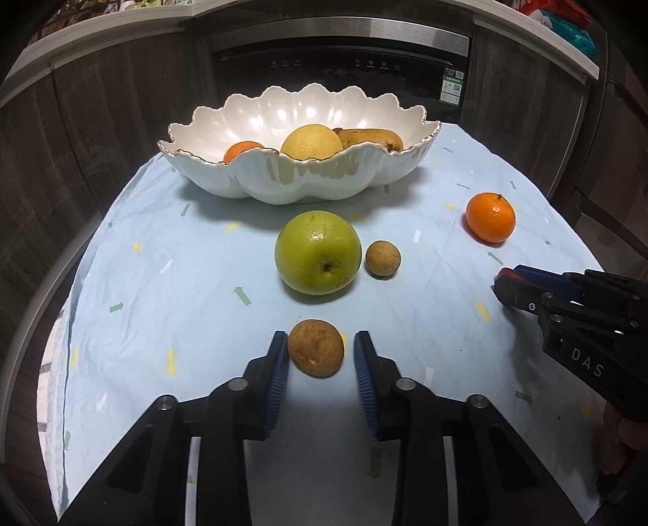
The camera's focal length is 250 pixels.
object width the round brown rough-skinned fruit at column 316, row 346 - 0.025 meters
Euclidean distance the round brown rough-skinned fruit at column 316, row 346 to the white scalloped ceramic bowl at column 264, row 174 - 0.104 meters
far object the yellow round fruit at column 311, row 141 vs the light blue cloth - The yellow round fruit
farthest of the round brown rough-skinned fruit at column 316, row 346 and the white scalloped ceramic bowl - The white scalloped ceramic bowl
